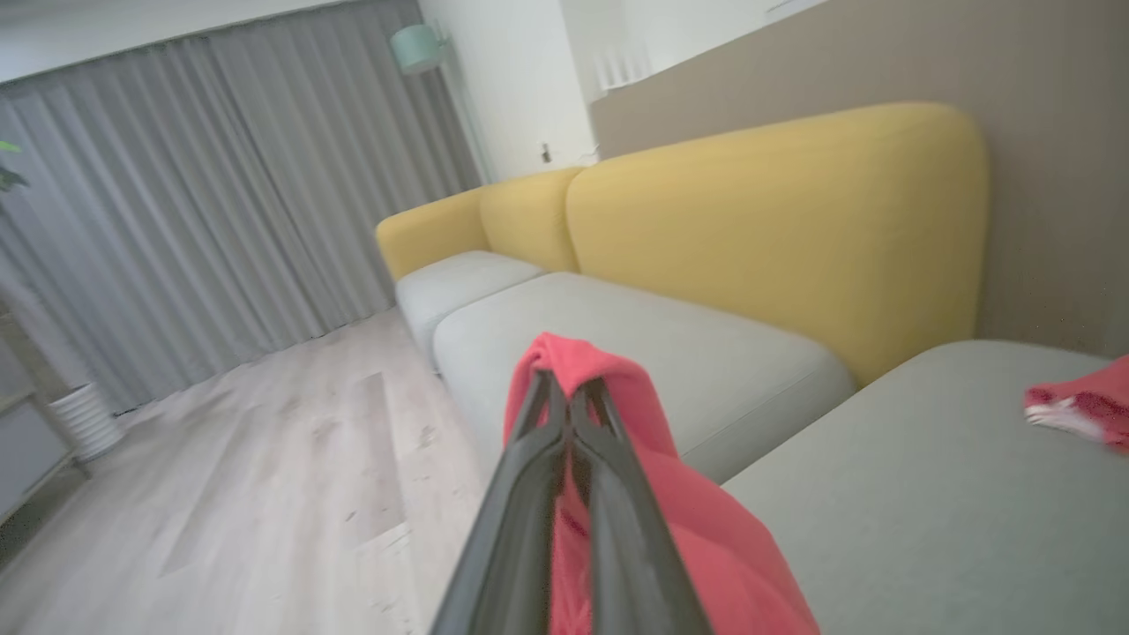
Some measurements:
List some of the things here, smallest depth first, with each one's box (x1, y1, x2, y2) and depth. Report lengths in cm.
- yellow and gray sofa: [377, 104, 1129, 635]; 81.8 cm
- teal floor lamp: [391, 25, 496, 184]; 278.1 cm
- gray curtain: [0, 0, 477, 410]; 278.2 cm

